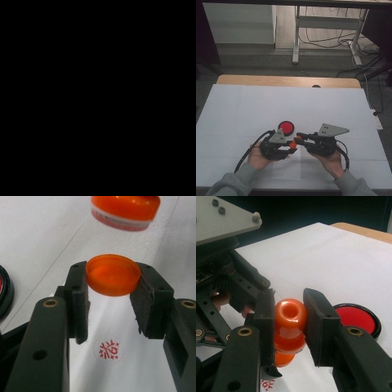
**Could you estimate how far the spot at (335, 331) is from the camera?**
7.2 cm

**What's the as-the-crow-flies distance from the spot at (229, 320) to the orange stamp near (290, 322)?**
21.5 cm

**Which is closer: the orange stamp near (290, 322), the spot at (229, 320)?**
The orange stamp near (290, 322)

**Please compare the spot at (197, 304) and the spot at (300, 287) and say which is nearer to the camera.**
The spot at (197, 304)

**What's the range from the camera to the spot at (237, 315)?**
27.9 cm

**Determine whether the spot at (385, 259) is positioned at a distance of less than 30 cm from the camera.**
No

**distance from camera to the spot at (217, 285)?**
15.3 cm

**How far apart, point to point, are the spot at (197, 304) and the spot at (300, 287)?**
21.4 cm

